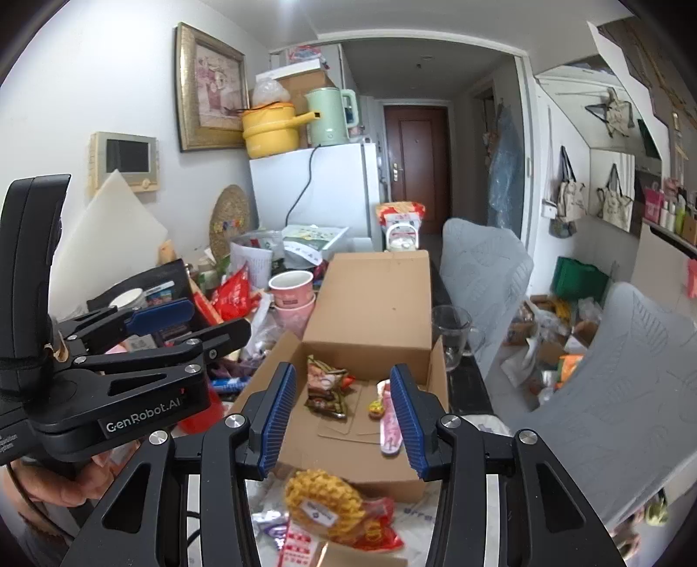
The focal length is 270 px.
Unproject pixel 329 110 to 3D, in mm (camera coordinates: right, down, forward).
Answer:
(-51, -698, 823)

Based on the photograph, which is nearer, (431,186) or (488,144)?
(488,144)

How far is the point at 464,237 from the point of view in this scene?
75.8cm

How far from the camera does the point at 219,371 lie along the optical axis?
0.493 m

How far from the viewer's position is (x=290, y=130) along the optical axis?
86.6 cm

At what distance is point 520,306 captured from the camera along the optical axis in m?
1.497

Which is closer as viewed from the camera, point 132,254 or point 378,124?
point 132,254

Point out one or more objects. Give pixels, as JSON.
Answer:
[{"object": "glass mug", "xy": [451, 335]}]

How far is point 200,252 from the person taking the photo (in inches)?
30.46

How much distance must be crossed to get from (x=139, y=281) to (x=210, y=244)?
255 millimetres

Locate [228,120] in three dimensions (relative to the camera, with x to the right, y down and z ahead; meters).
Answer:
(-0.438, -0.679, 0.798)

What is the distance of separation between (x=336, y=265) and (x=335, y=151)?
21.51 inches

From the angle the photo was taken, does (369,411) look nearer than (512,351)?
Yes

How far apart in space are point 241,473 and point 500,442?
84 millimetres

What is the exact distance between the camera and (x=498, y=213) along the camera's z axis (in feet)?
5.685

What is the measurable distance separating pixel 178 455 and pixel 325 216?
3.335ft

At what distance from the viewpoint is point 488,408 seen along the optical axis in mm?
386

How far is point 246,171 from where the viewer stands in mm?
1046
